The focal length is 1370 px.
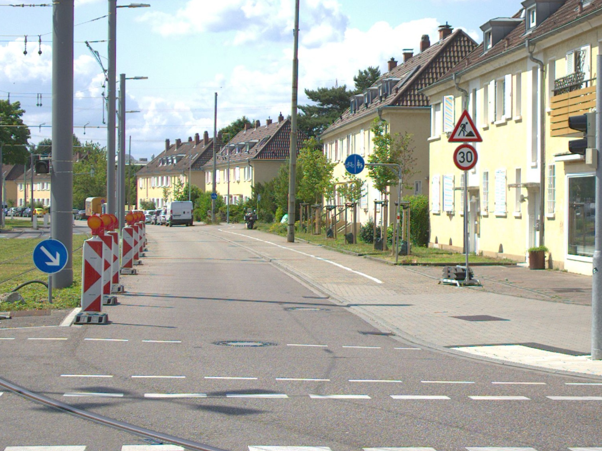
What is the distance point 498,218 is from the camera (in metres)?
45.2

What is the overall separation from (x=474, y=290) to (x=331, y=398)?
17.2 metres

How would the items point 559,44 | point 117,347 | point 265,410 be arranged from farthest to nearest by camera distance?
point 559,44 > point 117,347 > point 265,410

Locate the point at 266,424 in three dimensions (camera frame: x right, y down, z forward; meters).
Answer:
(-0.25, 1.47, 10.13)

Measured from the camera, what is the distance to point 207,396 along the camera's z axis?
11788mm

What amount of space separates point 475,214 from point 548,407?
37.3 meters

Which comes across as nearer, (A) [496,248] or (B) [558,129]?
(B) [558,129]

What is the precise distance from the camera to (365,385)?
1304cm

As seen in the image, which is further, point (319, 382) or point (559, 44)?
point (559, 44)

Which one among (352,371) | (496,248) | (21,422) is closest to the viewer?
(21,422)

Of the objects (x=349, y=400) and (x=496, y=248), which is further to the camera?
(x=496, y=248)

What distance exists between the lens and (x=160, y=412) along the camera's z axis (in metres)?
10.8

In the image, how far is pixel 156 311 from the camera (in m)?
21.7

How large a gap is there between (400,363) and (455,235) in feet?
122

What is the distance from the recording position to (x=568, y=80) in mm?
37479

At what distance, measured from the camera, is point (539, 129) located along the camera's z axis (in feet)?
131

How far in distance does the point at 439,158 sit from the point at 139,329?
156ft

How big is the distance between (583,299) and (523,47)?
727 inches

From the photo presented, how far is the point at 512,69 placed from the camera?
43.2m

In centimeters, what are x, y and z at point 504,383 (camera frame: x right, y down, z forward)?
(202, 155, 1350)

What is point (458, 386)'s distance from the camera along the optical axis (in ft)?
43.0

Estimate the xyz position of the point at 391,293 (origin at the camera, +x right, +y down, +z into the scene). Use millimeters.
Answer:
(1866, 1385, 28122)

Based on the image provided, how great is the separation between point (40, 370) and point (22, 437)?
4363 millimetres
